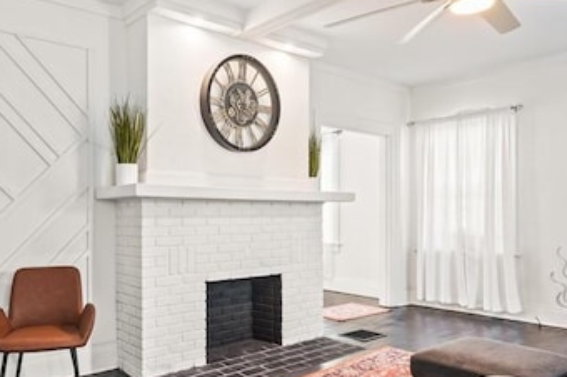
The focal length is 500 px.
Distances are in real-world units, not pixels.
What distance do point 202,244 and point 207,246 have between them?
0.18 feet

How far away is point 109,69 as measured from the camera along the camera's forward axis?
3952 millimetres

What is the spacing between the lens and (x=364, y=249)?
7.47 meters

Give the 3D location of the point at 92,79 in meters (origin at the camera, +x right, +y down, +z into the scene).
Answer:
(-1.49, -0.84, 3.83)

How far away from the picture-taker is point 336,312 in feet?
19.7

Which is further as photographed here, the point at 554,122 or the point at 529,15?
the point at 554,122

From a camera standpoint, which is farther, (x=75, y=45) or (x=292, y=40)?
(x=292, y=40)

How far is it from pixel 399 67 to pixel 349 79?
0.56 m

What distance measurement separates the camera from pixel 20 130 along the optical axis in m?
3.40

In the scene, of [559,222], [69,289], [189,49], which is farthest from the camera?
[559,222]

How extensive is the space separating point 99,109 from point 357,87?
3.37 meters

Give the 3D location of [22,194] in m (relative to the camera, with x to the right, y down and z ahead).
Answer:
(-1.86, 0.04, 3.36)

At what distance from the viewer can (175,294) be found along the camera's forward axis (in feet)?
12.3

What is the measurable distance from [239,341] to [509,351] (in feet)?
8.45

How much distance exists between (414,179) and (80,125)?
4.51m

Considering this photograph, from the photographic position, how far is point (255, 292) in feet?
15.6

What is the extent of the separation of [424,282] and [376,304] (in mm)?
669

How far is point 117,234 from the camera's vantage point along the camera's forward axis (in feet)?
12.6

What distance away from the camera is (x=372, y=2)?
4069 millimetres

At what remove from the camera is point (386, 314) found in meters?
5.95

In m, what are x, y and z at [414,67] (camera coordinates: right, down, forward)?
(1.44, -1.33, 6.00)

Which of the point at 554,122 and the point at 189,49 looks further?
the point at 554,122

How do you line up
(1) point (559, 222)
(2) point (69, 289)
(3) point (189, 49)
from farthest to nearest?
(1) point (559, 222)
(3) point (189, 49)
(2) point (69, 289)
